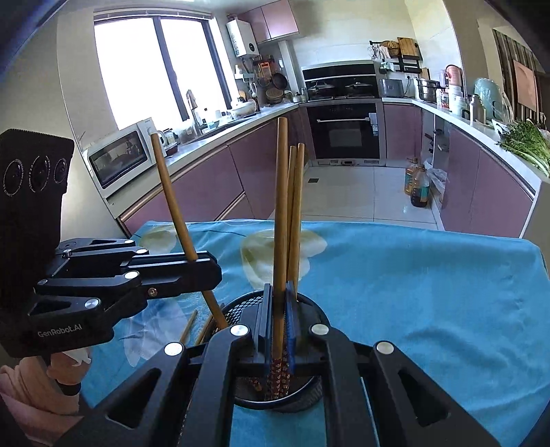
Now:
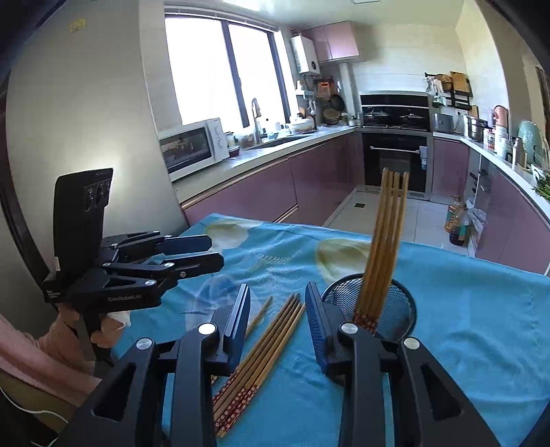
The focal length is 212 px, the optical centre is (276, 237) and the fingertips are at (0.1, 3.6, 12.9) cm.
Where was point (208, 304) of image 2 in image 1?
[141, 326]
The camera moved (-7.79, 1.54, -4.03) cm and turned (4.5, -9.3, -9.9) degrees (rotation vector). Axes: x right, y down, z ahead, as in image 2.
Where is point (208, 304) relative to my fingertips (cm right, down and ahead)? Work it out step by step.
Match in image 1: (141, 326)
Lens distortion: too large to triangulate
Depth by eye ≈ 32.3 cm
Right of the camera ≈ -11.3 cm
Down from the camera ≈ 11.0 cm
Offset = (right, down, depth) − fingertips = (-11.3, 11.0, 32.3) − (0.1, 3.6, 12.9) = (-11.4, 7.4, 19.4) cm
If I closed now, would that point be between the fingertips? no
